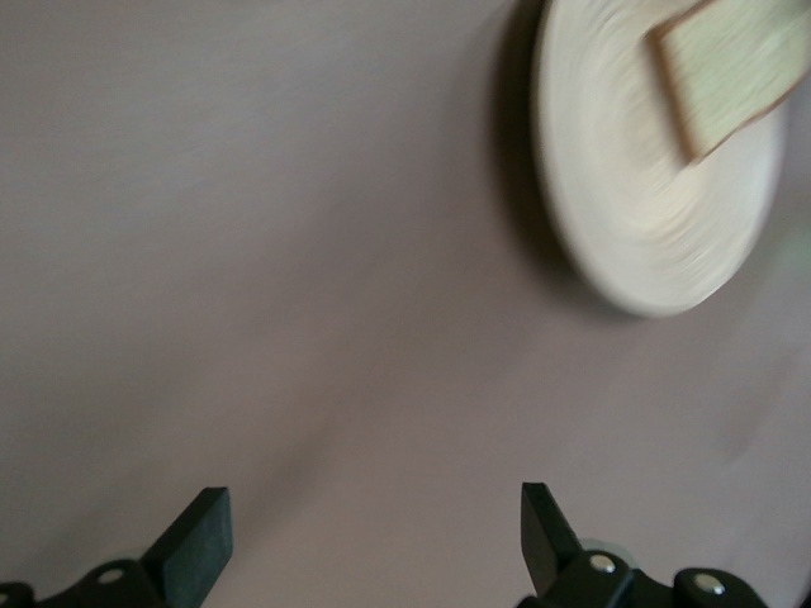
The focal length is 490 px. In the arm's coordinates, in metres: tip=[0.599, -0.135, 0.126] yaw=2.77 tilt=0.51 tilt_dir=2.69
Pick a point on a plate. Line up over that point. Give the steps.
Plate: pixel (657, 228)
Spot straight below the gripper: (278, 396)
Error right in the picture ≈ 0.323 m
Error up in the picture ≈ 0.096 m
Picture right, in the arm's axes = (cos(yaw), sin(yaw)) = (cos(2.77), sin(2.77)) = (-0.932, 0.363)
Picture up, in the arm's axes = (-sin(yaw), cos(yaw)) = (-0.363, -0.932)
Move = error right × picture right + error up × picture up = 0.323 × (-0.932, 0.363) + 0.096 × (-0.363, -0.932) = (-0.336, 0.028) m
Target = tip + move = (0.599, -0.135) + (-0.336, 0.028) = (0.263, -0.107) m
Distance to move = √((-0.336)² + 0.028²) = 0.337 m
Lined up to begin with (within 0.02 m)? 0.337 ≥ 0.02, so no
